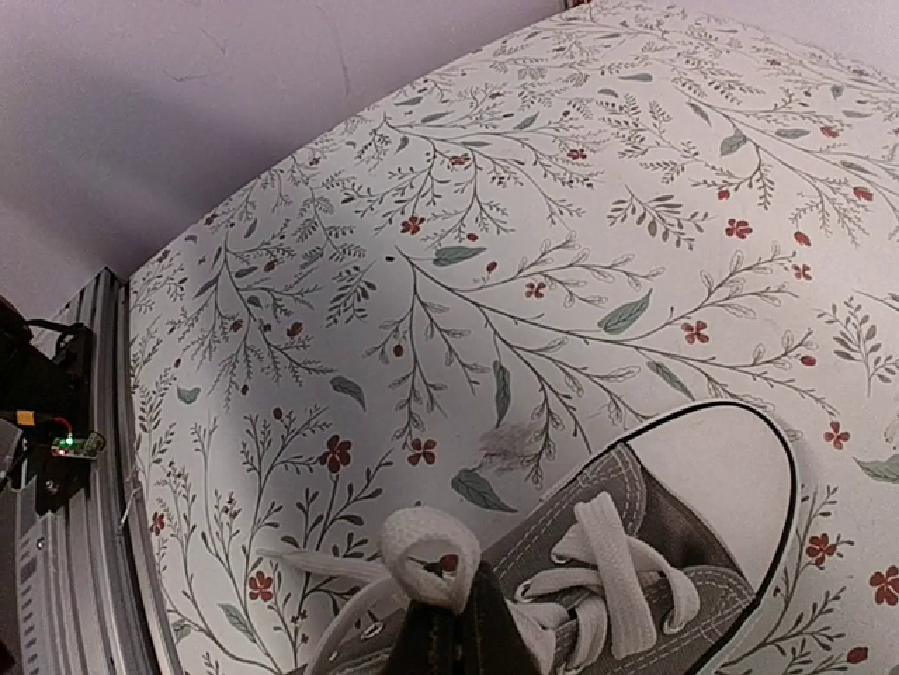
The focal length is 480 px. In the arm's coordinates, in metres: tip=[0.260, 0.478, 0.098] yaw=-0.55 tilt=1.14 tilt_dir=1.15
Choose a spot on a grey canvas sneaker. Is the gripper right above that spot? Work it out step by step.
Grey canvas sneaker: at (641, 566)
Where the gripper would land: (525, 613)
Gap right in the picture: about 0.041 m
Gap up in the picture: about 0.003 m
Picture right, in the arm's axes = (cos(yaw), sin(yaw)) = (cos(-0.55), sin(-0.55)) = (0.853, -0.523)
Picture up, in the arm's axes = (-sin(yaw), cos(yaw)) = (0.523, 0.853)
Move = gap right * picture right + gap up * picture up = 0.041 * (0.853, -0.523) + 0.003 * (0.523, 0.853) = (0.037, -0.019) m
New position = tip + move = (0.260, 0.478) + (0.037, -0.019) = (0.297, 0.459) m
Length of the move = sqrt(0.037^2 + (-0.019)^2) = 0.042 m
Lined up (within 0.02 m)? 0.042 >= 0.02, so no
